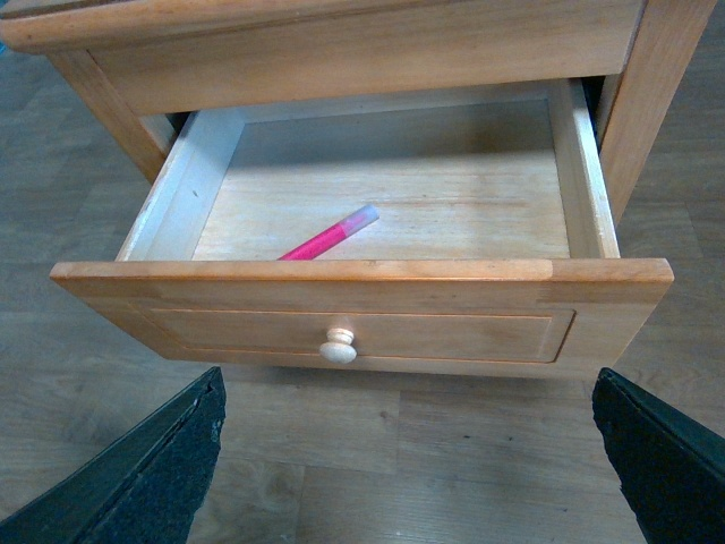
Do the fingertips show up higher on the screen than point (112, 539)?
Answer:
Yes.
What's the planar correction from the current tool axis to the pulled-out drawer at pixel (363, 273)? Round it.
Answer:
Move the gripper 0.01 meters left and 0.05 meters down.
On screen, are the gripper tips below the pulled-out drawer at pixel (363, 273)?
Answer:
Yes.
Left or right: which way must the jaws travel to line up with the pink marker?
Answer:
From what I can see, left.
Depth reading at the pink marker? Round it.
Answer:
Approximately 0.39 meters.
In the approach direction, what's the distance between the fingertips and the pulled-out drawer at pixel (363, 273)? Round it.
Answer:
Around 0.14 meters forward.
